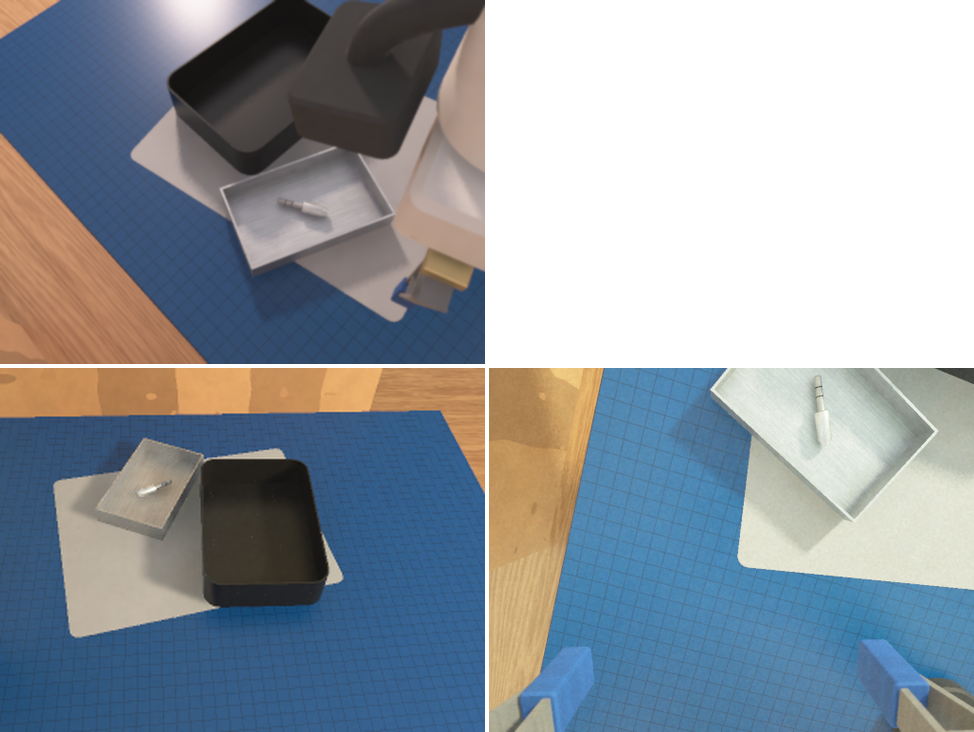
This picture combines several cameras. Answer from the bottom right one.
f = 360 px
Find the depth of the tray at (858,427). [millimeters]
323 millimeters
Identify the one closer to the camera: the plug at (821,415) or the spot at (964,687).
The plug at (821,415)
Can you tell me whether the spot at (918,651) or the spot at (938,380) is closer to the camera?
The spot at (938,380)
Is distance camera to the spot at (688,716) smaller than 700 millimeters? True or false?
True
Let me know the depth of the spot at (801,514). [millimeters]
339 millimeters
What's the distance from my viewpoint to the spot at (944,505) in millimeters?
344 millimeters
Work out how far the spot at (635,565) is from the camera's viewpoint. [millimeters]
342 millimeters
How far does the spot at (801,514) sit from the plug at (821,415) in millimeters?
88 millimeters
